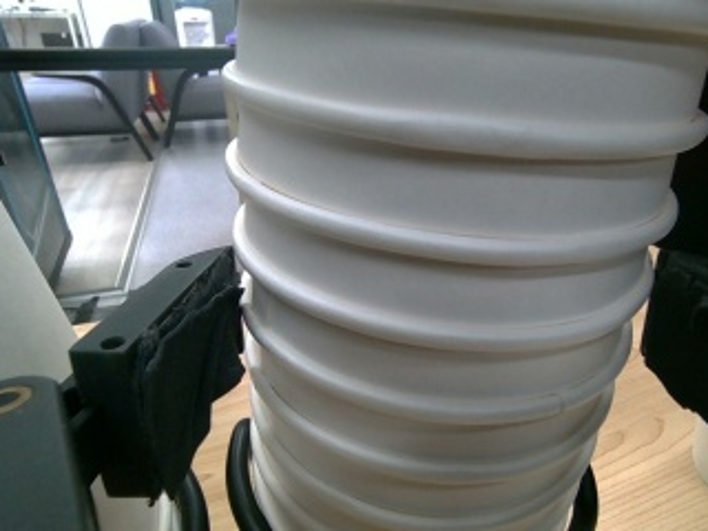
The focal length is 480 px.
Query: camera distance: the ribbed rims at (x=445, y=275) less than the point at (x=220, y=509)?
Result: yes
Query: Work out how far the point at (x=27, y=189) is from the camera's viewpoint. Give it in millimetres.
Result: 1525mm
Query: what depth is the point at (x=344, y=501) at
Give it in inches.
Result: 3.1in
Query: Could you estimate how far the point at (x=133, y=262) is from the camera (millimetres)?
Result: 1906mm
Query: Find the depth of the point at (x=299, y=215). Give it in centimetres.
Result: 6.3cm
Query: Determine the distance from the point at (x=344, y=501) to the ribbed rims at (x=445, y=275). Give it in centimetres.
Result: 4.4cm
